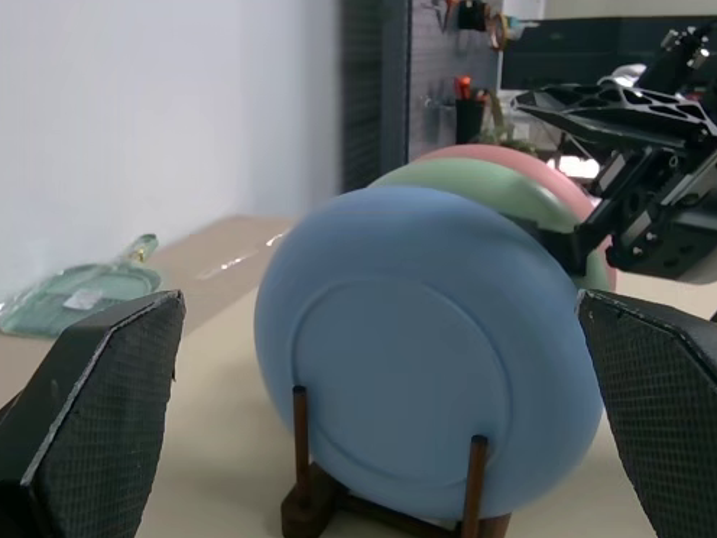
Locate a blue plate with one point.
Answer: 422,344
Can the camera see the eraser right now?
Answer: no
